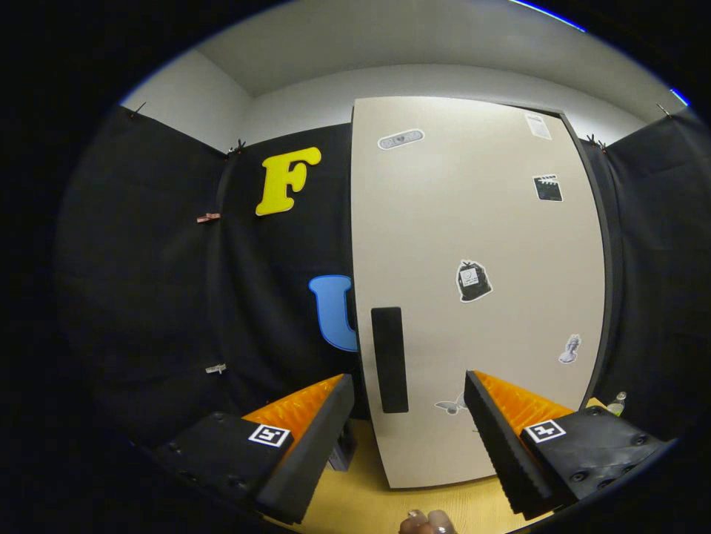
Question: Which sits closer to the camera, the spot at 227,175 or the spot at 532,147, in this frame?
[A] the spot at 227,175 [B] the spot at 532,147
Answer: [B]

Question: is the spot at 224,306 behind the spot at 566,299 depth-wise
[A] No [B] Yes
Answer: [B]

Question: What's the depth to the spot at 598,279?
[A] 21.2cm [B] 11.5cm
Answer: [A]

